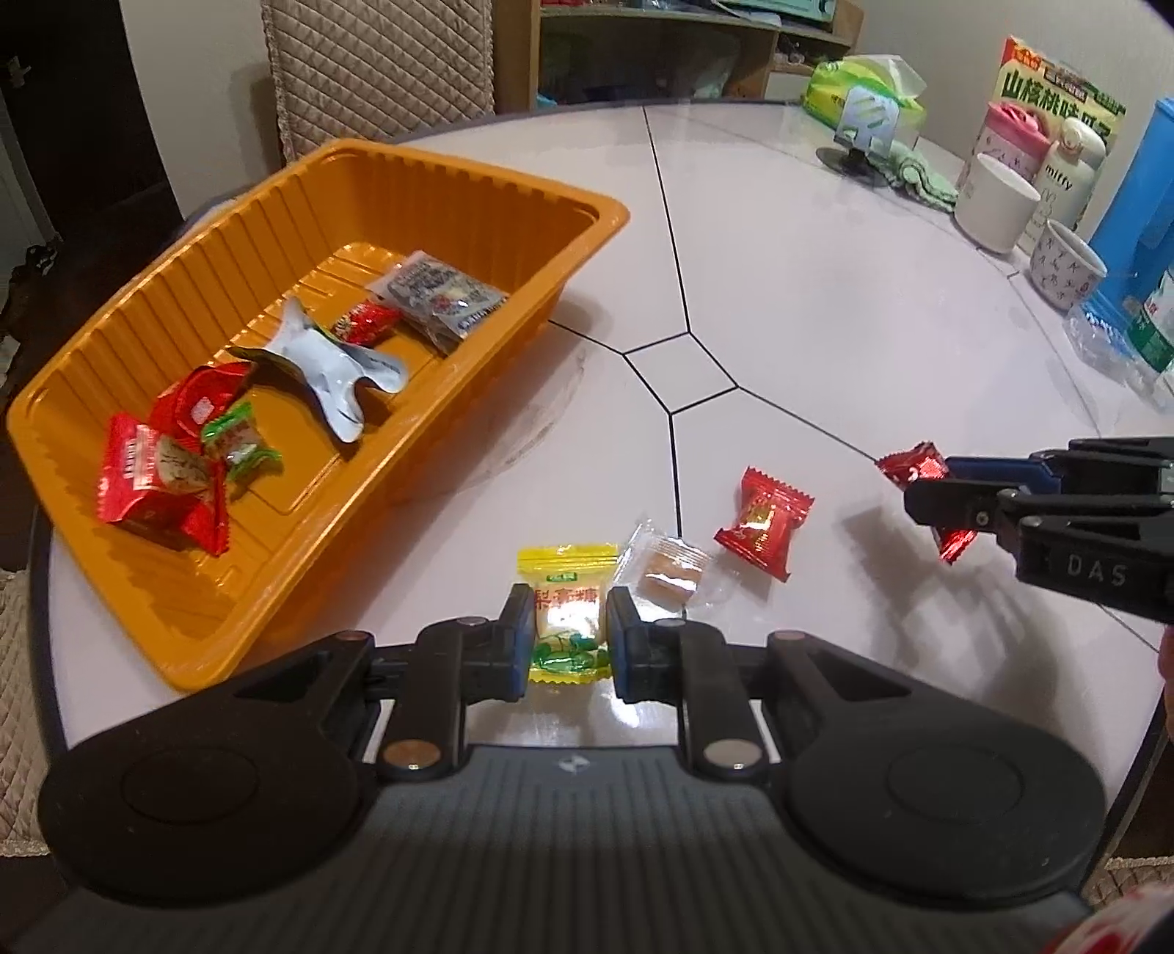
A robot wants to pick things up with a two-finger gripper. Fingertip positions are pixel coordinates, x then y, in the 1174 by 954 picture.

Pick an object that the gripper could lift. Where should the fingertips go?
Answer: [[712, 505], [810, 558]]

